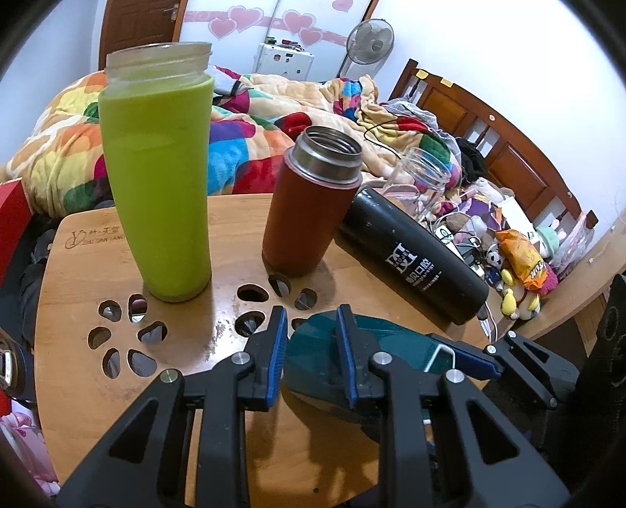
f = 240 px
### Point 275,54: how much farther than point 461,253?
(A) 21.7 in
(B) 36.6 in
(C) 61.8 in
A

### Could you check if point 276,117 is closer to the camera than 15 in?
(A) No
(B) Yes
A

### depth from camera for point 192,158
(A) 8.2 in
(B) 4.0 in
B

